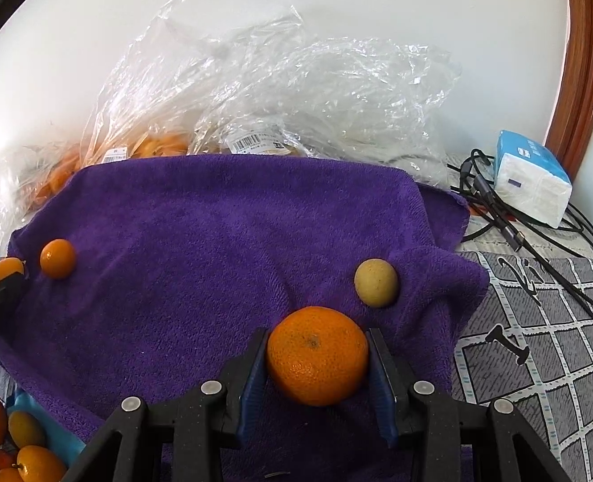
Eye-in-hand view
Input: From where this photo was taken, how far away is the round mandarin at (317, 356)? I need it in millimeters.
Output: Approx. 90 mm.
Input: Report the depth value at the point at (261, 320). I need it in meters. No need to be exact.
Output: Approx. 0.14 m.
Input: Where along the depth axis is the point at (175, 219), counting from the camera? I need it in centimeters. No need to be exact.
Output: Approx. 20 cm.
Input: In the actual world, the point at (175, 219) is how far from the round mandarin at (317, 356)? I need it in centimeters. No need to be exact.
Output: Approx. 16 cm.
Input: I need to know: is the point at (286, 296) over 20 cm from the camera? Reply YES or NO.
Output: NO.
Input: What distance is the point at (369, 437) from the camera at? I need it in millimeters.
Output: Approx. 89 mm.
